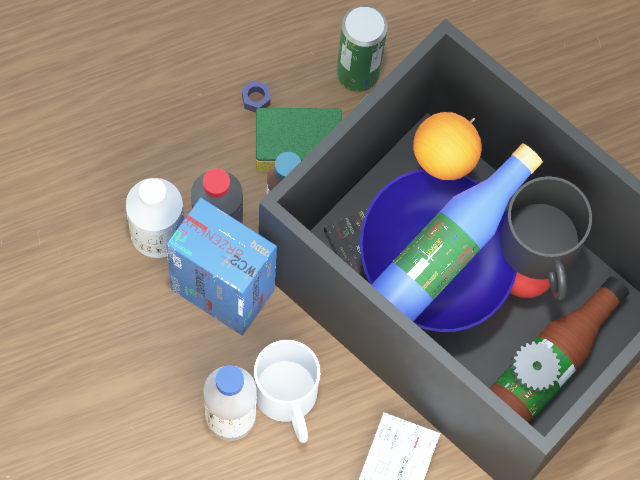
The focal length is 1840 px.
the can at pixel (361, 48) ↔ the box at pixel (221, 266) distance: 0.32 m
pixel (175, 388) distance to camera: 2.11 m
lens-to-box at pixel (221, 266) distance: 1.99 m
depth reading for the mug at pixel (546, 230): 2.07 m
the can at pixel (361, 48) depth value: 2.13 m
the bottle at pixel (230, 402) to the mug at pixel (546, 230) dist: 0.41 m
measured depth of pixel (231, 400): 1.97 m
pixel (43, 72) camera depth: 2.23 m
